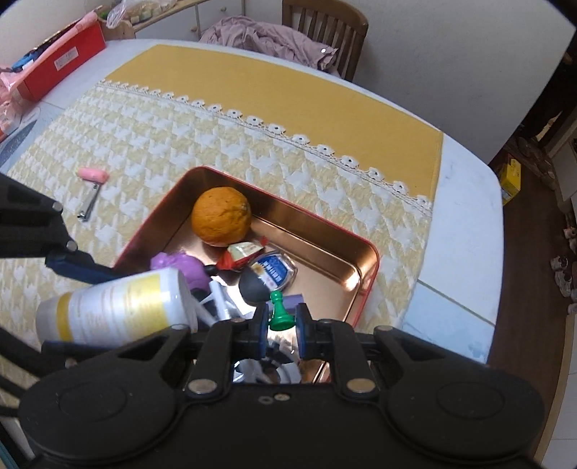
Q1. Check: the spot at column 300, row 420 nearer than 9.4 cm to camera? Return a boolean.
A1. true

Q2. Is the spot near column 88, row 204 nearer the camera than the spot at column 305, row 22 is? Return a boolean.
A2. true

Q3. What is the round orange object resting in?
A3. The round orange object is in a copper-coloured metal tray.

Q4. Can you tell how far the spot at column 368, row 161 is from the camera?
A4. 32.2 cm

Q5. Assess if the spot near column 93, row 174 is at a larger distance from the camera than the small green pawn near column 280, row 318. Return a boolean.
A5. true

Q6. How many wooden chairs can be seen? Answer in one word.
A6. One

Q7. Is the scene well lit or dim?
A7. The scene is well lit, with the table and the things on it easy to see.

